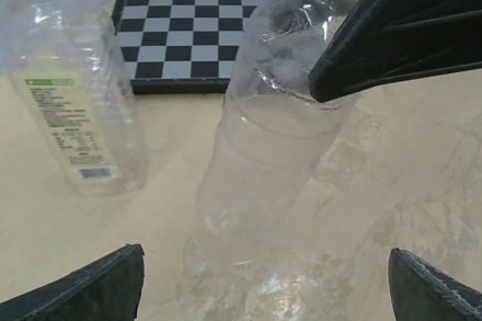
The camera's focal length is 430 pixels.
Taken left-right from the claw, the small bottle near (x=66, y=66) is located 6.4 inches left.
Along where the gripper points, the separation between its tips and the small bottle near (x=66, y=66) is 8.3 inches.
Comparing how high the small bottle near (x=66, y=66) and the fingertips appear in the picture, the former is higher.
